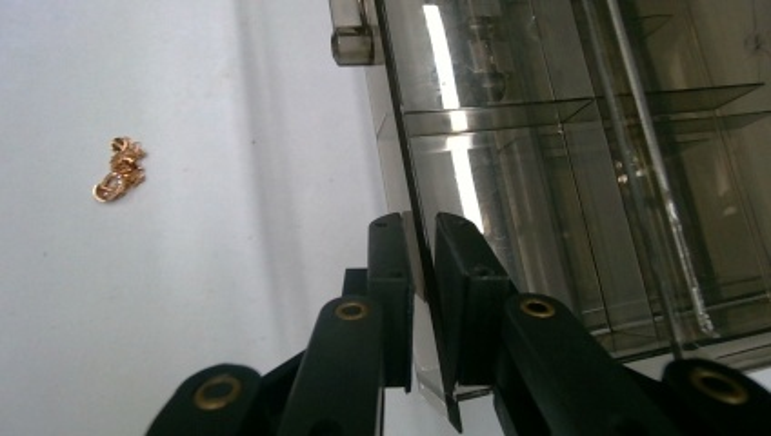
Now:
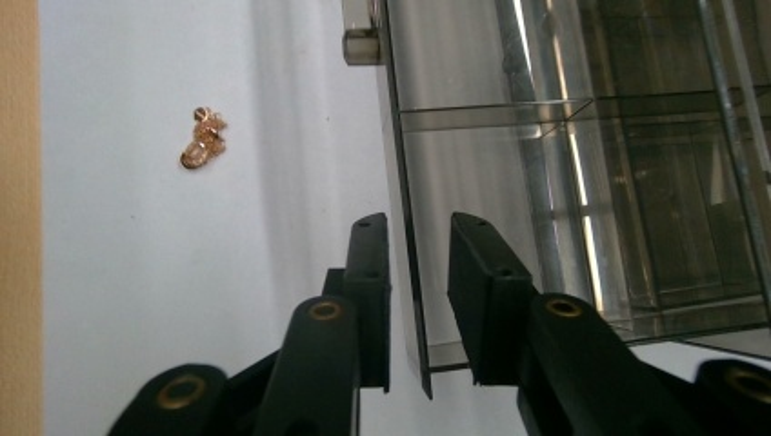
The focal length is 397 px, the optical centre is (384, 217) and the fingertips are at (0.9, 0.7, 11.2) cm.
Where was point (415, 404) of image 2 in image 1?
out of view
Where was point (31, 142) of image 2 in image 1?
out of view
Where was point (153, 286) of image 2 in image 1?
[67, 325]
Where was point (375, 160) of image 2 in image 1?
[304, 182]
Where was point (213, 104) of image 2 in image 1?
[132, 133]
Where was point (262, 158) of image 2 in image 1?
[184, 186]
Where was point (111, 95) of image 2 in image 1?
[23, 129]
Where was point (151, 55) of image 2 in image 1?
[66, 87]
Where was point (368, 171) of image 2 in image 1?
[296, 194]
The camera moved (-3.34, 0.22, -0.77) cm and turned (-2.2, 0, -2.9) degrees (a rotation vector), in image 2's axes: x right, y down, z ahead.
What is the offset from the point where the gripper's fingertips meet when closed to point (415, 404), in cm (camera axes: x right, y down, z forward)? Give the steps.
Match in image 1: out of view, so can't triangulate
Depth by eye ≈ 18.7 cm
Right of the camera = (x - centre x) · depth / focal length = (415 - 384) · 18.7 / 397 = 1.5 cm
Down from the camera = (y - centre y) · depth / focal length = (404 - 217) · 18.7 / 397 = 8.8 cm
Offset = (right, down, depth) - fingertips = (1.5, 8.8, 18.7) - (0.9, 0.7, 11.2) = (0.6, 8.1, 7.5) cm
Is that point where the fingertips would close? no
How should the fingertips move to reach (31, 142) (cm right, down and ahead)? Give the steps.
Match in image 1: out of view, so can't triangulate
Depth by eye ≈ 18.9 cm
Right of the camera ≈ -17.0 cm
Down from the camera ≈ -3.6 cm
Offset = (right, down, depth) - fingertips = (-17.0, -3.6, 18.9) - (0.9, 0.7, 11.2) = (-17.9, -4.3, 7.7) cm
Is that point where the fingertips would close? no
